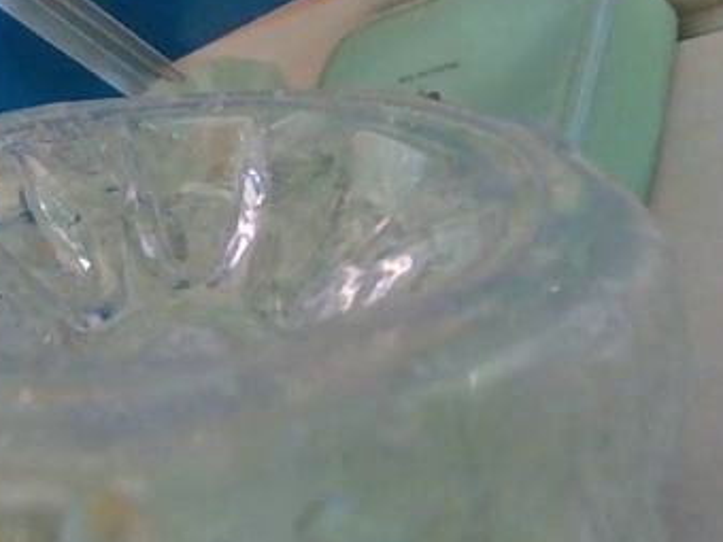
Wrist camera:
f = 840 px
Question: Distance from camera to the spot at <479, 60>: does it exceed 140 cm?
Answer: no

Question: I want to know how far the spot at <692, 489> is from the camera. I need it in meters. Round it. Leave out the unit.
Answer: 0.42

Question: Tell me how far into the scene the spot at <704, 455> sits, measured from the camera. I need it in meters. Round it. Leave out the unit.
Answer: 0.43

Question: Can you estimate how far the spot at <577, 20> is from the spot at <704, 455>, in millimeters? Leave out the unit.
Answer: 250

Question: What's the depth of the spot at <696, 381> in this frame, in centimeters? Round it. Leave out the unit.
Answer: 45

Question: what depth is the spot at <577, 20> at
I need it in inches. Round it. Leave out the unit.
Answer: 20

